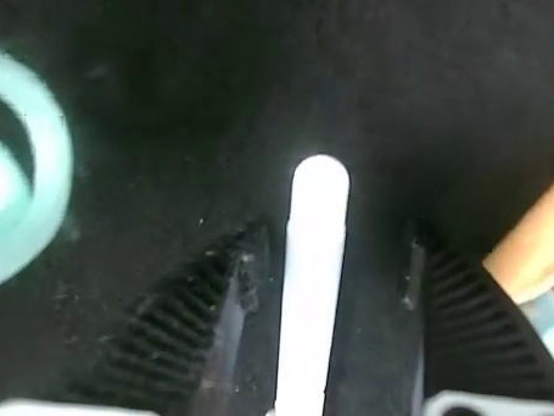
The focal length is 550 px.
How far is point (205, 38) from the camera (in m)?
0.10
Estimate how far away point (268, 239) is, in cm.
12.5
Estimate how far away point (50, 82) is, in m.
0.11
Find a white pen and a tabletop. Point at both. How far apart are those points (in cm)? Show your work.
White pen: at (313, 248), depth ≈ 12.5 cm
Tabletop: at (474, 4), depth ≈ 10.0 cm
Gap across the image ≈ 5.6 cm
Depth gap = 12.5 - 10.0 = 2.5 cm
Total distance = √(gap across the image² + depth gap²) = √(5.6² + 2.5²) = 6.1 cm
